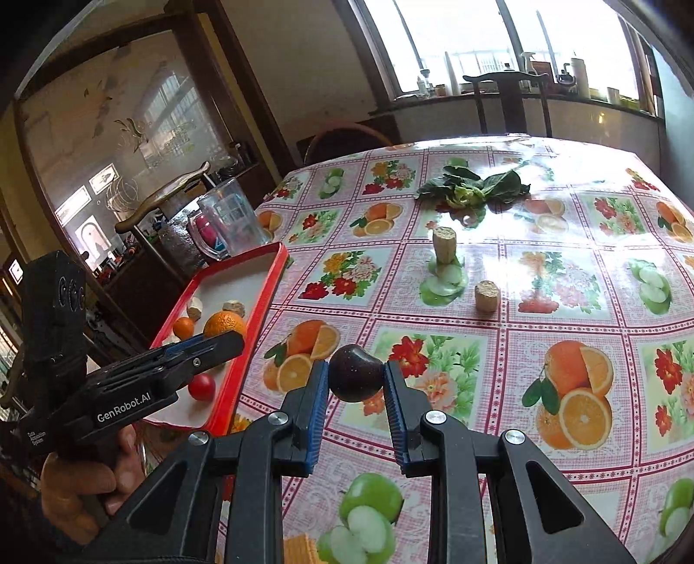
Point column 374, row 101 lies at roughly 1.36 meters from the camera.
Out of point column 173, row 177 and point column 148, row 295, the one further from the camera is point column 173, row 177.
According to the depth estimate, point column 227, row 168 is 1.34 meters from the camera.
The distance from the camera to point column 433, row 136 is 1.36 meters.
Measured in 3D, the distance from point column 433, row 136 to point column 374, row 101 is 0.45 meters.
